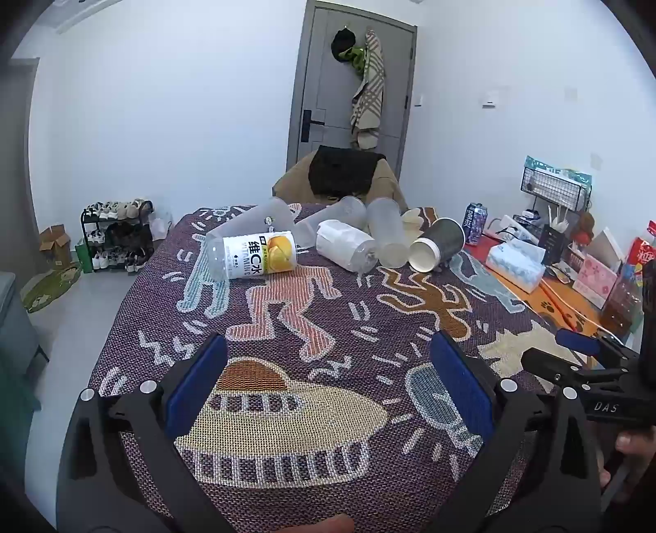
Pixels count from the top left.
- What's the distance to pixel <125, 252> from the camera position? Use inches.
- Close to 58.3 inches.
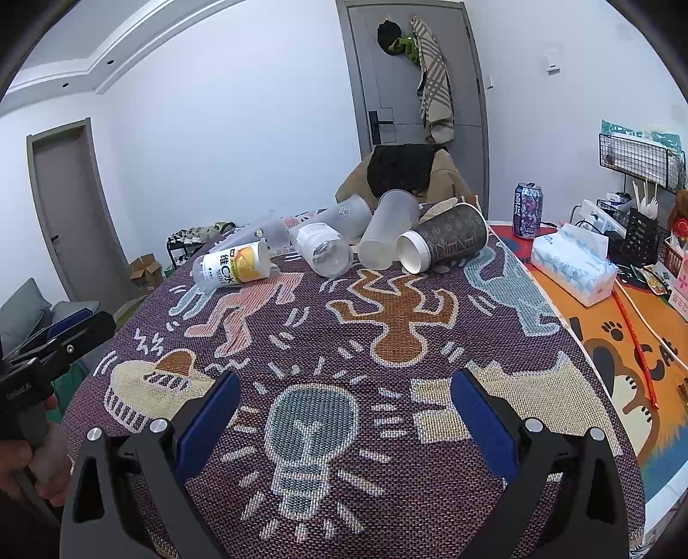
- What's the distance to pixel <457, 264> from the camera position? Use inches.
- Close to 15.5 inches.
